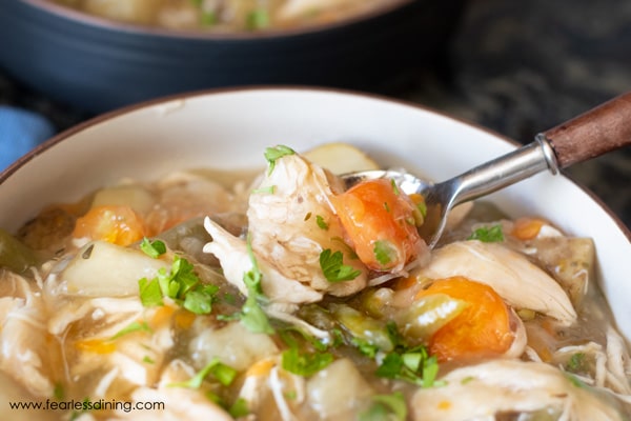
- For a two-finger grasp, how wide is the green celery piece seen at (428,315) in cm? Just the number.
= 1.0
- what length is the shredded chicken piece seen at (503,277)
(in cm) Just the number.
= 4.5
- Length of the chopped parsley garnish seen at (252,301) in cm? Just the number.
= 2.5
